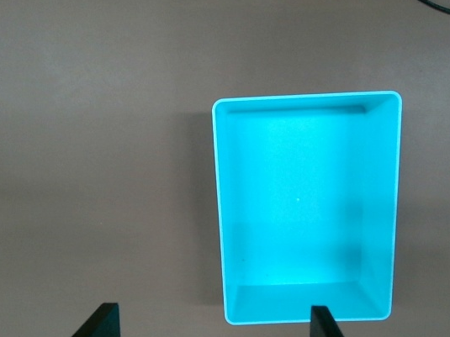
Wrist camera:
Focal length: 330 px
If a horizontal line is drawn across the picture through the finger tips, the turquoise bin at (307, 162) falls above it.
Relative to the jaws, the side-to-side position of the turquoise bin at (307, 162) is 12.5 centimetres to the right.
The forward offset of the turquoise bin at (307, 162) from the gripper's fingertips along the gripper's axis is 37.5 centimetres.
